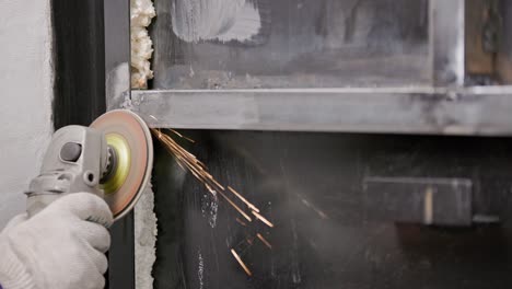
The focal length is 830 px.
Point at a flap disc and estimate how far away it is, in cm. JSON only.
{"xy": [125, 159], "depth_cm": 95.4}
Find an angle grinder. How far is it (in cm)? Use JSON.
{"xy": [96, 163], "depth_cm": 91.2}
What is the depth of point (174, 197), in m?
0.994
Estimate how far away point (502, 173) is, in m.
0.823
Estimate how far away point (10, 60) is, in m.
1.003
